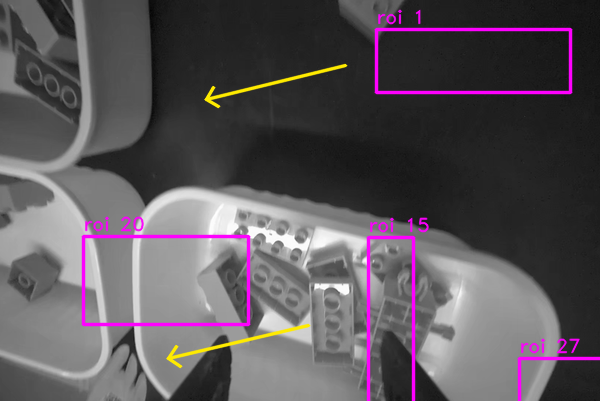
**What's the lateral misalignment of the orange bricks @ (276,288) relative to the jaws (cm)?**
Close to 1.7 centimetres left.

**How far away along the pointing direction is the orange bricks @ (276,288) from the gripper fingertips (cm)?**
Roughly 9.0 centimetres.

